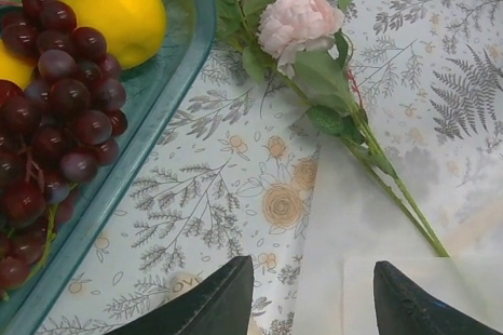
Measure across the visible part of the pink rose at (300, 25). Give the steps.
Physical span: about 6.3 cm
Endpoints: (266, 52), (329, 3)
Span in the image = sqrt((329 - 266)^2 + (52 - 3)^2) = 80 px
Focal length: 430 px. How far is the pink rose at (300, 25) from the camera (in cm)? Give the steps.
Depth = focal length * physical span / span in the image = 430 * 6.3 / 80 = 33.9 cm
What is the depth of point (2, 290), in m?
0.264
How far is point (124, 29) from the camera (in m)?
0.288
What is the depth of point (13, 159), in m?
0.226
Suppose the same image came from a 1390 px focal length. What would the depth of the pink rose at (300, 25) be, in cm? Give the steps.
Depth = focal length * physical span / span in the image = 1390 * 6.3 / 80 = 109.5 cm
